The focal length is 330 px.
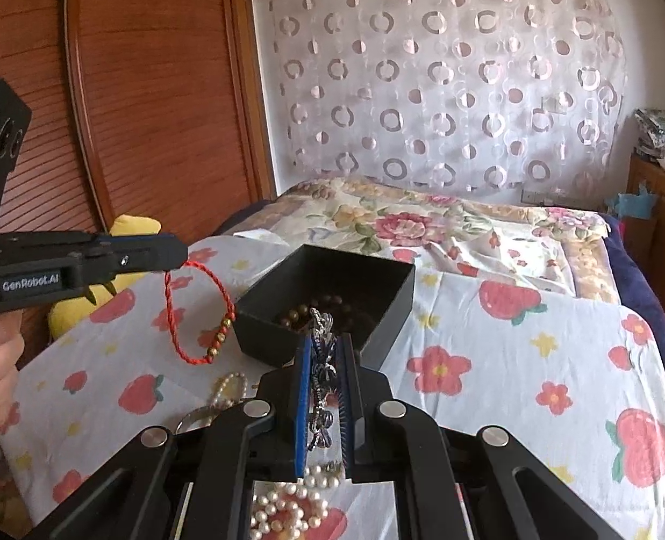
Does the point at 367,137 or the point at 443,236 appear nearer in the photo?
the point at 443,236

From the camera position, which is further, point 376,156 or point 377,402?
point 376,156

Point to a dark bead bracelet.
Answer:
(325, 306)

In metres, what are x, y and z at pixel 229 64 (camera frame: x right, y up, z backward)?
(-0.409, 0.820, -1.094)

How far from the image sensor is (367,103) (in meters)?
1.90

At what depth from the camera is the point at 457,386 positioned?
250 mm

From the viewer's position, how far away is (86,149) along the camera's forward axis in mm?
658

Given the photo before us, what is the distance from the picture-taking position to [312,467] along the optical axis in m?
0.20

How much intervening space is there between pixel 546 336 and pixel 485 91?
1.82 m

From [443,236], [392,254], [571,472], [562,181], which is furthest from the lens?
[562,181]

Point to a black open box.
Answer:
[382,300]

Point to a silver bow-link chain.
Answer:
[322,383]

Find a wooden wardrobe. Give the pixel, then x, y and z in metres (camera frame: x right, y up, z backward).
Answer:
[109,61], at (-0.628, 0.589, -0.639)

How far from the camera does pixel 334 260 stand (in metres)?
0.35

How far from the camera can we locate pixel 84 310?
53.6 cm

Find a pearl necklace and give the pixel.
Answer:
(291,518)

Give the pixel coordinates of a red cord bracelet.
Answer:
[204,317]

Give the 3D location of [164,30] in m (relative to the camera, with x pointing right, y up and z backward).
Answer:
(-0.549, 0.785, -0.771)

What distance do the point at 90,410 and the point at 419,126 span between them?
6.745 feet

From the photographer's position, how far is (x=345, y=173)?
2.21 m

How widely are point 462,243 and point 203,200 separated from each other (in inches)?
36.12

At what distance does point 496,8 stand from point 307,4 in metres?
1.19

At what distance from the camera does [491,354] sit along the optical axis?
0.898ft
